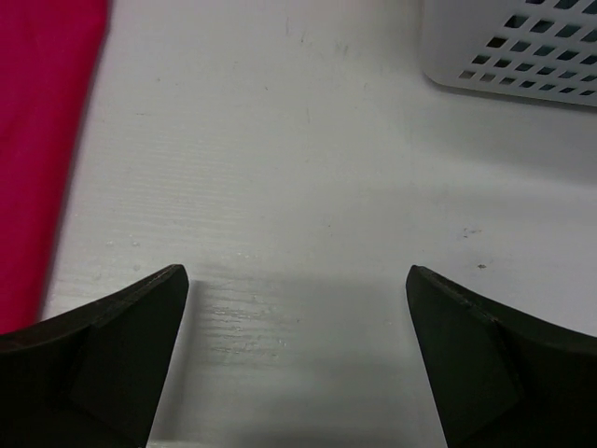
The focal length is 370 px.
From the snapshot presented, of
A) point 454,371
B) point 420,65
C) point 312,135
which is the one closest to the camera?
point 454,371

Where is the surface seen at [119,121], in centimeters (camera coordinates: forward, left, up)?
(19.4, 9.3, 5.4)

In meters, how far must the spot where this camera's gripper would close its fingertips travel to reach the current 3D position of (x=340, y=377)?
0.048

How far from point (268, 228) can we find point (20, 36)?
0.178 m

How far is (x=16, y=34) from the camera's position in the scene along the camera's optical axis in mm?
203

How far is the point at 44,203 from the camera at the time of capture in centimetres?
17.1

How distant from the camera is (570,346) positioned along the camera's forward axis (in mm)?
66

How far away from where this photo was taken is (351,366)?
15.4 cm

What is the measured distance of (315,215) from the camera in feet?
0.591

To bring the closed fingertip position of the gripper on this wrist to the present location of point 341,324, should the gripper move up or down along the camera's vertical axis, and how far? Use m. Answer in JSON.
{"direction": "down", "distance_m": 0.024}

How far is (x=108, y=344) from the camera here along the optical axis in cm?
9.0

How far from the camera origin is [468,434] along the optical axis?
0.311 feet

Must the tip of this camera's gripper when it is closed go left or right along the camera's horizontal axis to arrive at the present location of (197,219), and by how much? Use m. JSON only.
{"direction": "left", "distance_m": 0.047}

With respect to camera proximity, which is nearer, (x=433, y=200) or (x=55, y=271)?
(x=55, y=271)

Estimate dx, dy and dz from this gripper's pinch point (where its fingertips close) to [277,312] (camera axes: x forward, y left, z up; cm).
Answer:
(1.3, 0.8, -1.9)

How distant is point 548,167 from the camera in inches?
7.76

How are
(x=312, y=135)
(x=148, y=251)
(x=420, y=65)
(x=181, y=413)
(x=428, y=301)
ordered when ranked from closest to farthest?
(x=428, y=301) < (x=181, y=413) < (x=148, y=251) < (x=312, y=135) < (x=420, y=65)

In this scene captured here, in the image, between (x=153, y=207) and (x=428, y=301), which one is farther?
(x=153, y=207)

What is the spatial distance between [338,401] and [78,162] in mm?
167

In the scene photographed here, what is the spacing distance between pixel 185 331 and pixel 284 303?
0.145 feet

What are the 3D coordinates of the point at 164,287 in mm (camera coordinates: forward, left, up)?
(126, 45, -22)

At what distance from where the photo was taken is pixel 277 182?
0.609 ft

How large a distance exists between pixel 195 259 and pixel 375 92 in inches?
5.36

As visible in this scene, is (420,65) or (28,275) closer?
(28,275)

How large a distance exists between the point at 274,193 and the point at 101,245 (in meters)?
0.085

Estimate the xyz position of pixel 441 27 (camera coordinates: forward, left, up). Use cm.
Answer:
(17.2, -6.9, 9.2)
